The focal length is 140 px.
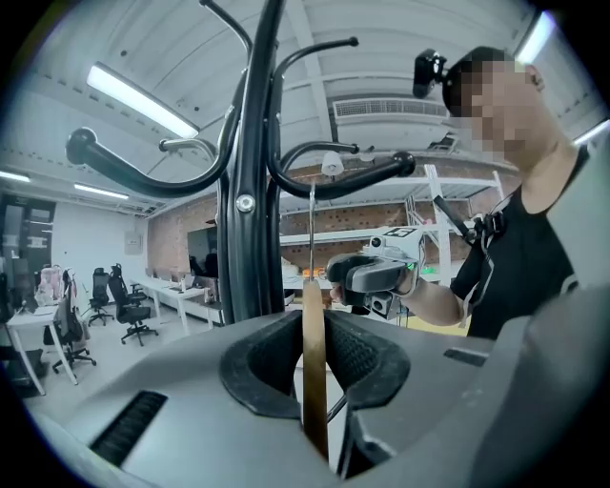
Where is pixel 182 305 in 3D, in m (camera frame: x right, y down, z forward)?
(-1.831, 0.940, 1.639)

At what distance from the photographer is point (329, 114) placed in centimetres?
128.5

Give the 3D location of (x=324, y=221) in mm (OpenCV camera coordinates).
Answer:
(239, -270, 1858)

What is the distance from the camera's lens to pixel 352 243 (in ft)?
5.796

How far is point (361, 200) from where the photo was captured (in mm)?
1620

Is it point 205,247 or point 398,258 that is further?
point 205,247

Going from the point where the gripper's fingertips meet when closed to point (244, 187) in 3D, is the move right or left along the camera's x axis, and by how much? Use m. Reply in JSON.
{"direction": "left", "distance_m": 0.052}

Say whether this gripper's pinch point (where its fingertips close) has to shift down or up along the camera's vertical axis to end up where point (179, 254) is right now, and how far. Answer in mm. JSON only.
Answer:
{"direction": "down", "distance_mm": 210}

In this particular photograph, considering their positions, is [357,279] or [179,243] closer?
[357,279]

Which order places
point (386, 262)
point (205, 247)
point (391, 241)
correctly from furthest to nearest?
point (205, 247) → point (391, 241) → point (386, 262)

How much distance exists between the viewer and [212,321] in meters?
2.097

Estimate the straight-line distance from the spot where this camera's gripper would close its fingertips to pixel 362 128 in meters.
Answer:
1.834

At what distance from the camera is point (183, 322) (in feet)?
5.306

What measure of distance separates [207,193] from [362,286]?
3228 mm

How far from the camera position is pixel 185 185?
0.077 metres

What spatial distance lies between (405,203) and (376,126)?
3.176 feet

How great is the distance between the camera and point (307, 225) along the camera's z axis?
1897 mm

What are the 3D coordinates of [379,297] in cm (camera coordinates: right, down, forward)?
(12.3, 9.4, 21.7)

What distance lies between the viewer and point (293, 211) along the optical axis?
76.76 inches

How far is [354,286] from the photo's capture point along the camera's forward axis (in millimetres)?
148

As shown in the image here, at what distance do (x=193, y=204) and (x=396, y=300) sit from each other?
3.607 meters

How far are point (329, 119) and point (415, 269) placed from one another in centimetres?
182.5

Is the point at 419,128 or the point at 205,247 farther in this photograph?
the point at 205,247

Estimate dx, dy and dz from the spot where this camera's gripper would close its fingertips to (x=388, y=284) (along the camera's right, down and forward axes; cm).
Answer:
(9.7, 0.1, 5.5)

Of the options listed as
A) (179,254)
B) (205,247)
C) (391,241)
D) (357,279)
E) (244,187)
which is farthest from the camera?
(179,254)

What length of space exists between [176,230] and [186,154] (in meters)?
1.914

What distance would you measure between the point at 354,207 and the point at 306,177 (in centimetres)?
81.5
